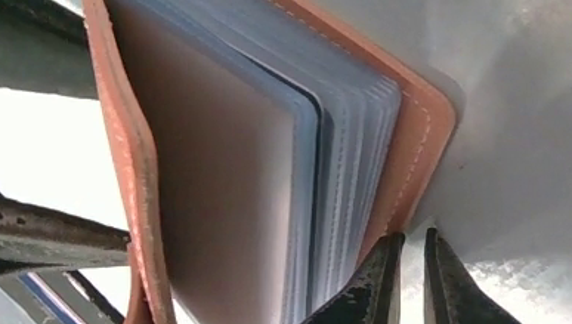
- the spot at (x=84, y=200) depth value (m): 0.283
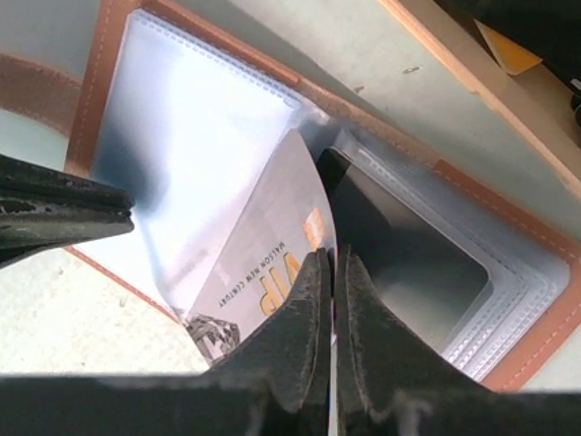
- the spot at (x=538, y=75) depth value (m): 0.129
